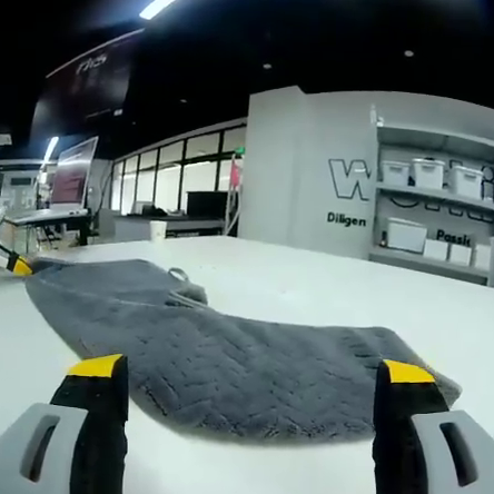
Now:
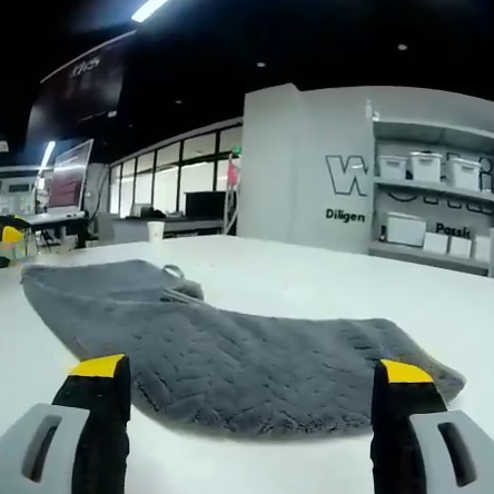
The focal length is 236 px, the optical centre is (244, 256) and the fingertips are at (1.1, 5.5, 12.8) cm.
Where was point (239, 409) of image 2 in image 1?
[246, 415]
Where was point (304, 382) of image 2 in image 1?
[307, 388]
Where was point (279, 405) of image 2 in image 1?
[284, 411]
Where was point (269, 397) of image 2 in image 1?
[275, 403]
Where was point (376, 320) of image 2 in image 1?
[376, 329]
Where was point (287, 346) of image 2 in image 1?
[290, 352]
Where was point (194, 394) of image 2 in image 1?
[201, 399]
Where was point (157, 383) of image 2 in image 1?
[165, 388]
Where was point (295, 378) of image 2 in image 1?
[298, 385]
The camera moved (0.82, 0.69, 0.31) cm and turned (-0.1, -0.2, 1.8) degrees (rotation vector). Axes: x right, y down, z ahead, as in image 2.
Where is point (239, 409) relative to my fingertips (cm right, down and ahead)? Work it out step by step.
Same point in image 1: (246, 415)
Lens distortion: too large to triangulate
Depth by eye ~ 13.3 cm
Right of the camera ~ -0.3 cm
Down from the camera ~ 10.2 cm
From the fingertips = (right, down, depth) - fingertips = (-0.3, 10.2, 13.3) - (1.1, 5.5, 12.8) = (-1.4, 4.7, 0.5) cm
Between the fingers? no
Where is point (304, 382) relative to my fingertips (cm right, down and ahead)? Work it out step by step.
Same point in image 1: (307, 388)
Lens distortion: too large to triangulate
Depth by eye ~ 16.9 cm
Right of the camera ~ 4.9 cm
Down from the camera ~ 10.3 cm
From the fingertips = (right, down, depth) - fingertips = (4.9, 10.3, 16.9) - (1.1, 5.5, 12.8) = (3.8, 4.8, 4.1) cm
Between the fingers? no
